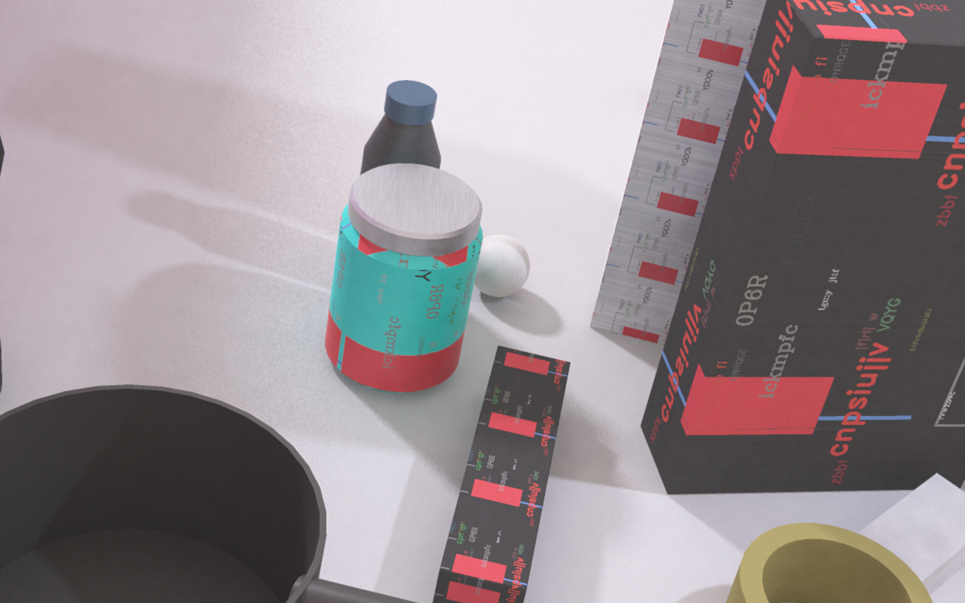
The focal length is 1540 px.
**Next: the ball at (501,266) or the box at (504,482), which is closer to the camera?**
the box

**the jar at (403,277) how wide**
about 0.079 m

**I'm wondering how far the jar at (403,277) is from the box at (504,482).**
about 0.127 m

